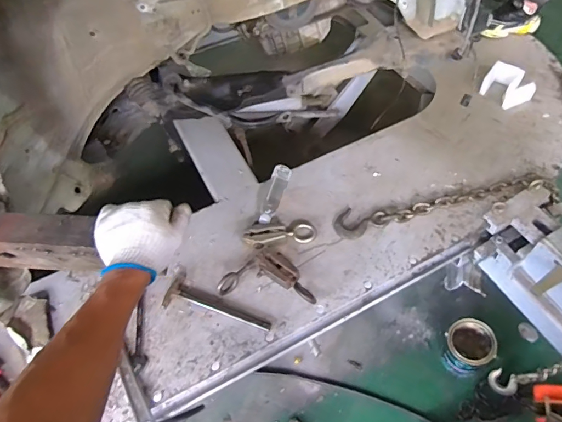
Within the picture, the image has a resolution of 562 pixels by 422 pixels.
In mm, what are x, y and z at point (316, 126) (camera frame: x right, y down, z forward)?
(172, -386, 1931)

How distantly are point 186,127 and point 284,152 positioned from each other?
22.14 inches

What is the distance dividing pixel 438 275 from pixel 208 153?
1048mm

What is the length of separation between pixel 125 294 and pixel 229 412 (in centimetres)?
116.3

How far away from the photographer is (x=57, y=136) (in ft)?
2.94

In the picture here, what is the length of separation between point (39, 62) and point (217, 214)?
0.64 m

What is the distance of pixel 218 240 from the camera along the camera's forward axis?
4.177ft

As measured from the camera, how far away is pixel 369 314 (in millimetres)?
1615

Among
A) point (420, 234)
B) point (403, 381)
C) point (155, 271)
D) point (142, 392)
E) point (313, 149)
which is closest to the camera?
point (155, 271)

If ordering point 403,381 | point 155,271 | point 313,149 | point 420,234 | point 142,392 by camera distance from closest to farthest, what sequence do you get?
point 155,271 < point 142,392 < point 420,234 < point 403,381 < point 313,149

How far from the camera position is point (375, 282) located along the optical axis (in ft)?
3.62

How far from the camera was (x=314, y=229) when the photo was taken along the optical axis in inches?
47.76

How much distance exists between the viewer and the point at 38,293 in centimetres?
125.1

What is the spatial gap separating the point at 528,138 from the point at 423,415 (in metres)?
1.01

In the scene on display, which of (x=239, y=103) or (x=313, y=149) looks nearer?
(x=239, y=103)

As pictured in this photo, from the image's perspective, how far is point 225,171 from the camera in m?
1.43

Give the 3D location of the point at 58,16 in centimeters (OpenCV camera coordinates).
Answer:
(-37.9, -33.2, 78.3)

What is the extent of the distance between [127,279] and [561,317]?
1.18 meters

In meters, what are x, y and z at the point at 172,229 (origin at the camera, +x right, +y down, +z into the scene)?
(-0.145, 0.028, 0.581)

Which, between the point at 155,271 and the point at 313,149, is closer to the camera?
the point at 155,271

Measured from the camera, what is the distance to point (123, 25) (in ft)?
2.84

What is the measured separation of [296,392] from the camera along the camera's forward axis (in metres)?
1.47
